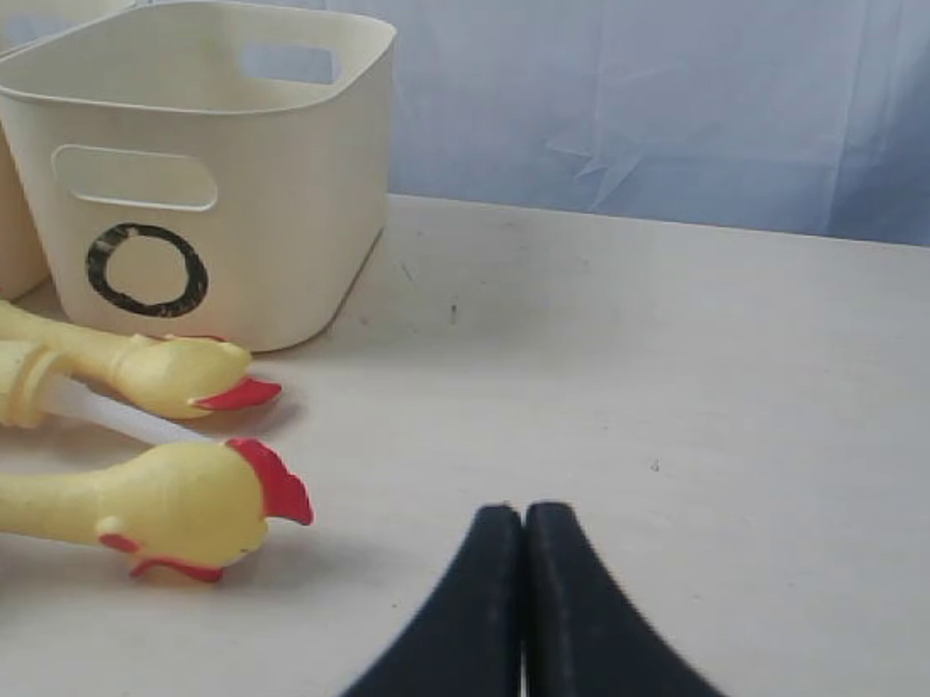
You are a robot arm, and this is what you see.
[request] The bin near (207, 190): left or right of the hand?
[reply] left
[request] If the gripper moves 80 centimetres in the direction it points, is it still short of the bin near (207, 190), or not? Reply YES or NO.
[reply] NO.
